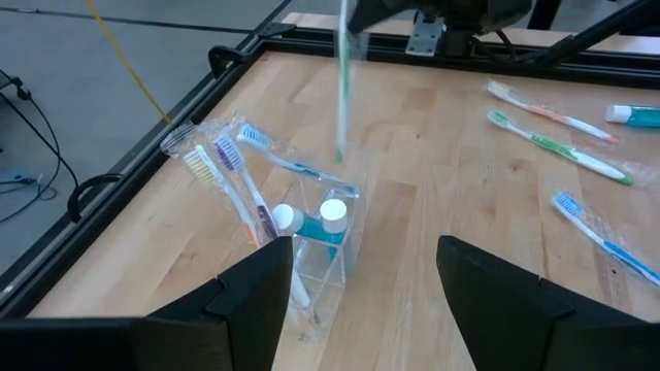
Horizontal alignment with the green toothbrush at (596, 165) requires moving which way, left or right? Confirmed: right.
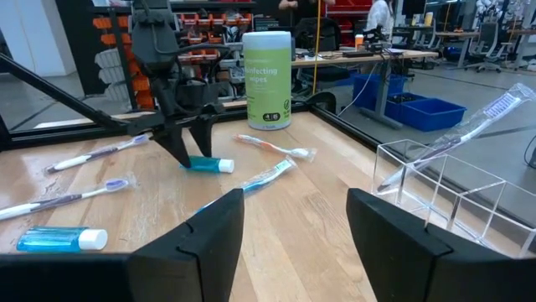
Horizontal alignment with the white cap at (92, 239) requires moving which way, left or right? Confirmed: left.
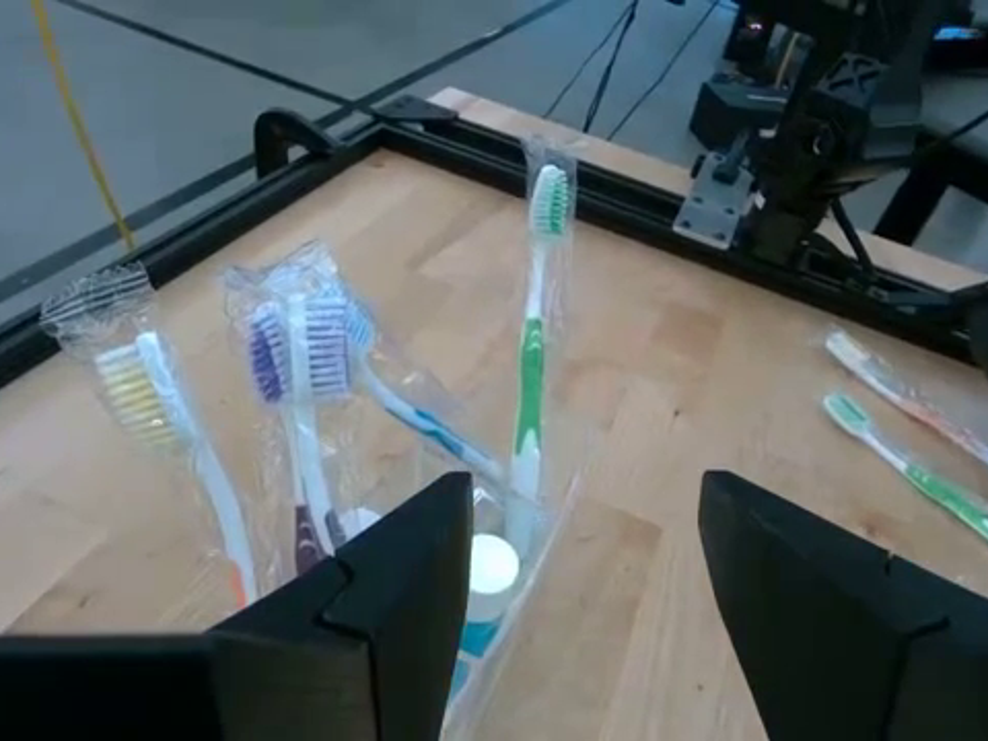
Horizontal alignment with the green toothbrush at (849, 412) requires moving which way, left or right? Confirmed: right.
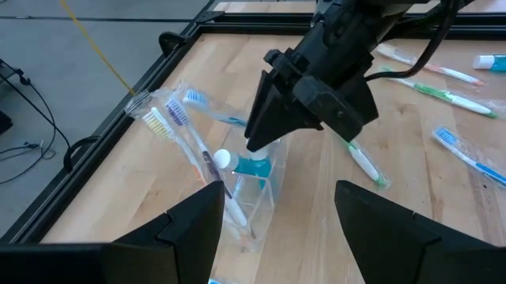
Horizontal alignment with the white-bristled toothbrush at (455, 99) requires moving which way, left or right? Confirmed: right.
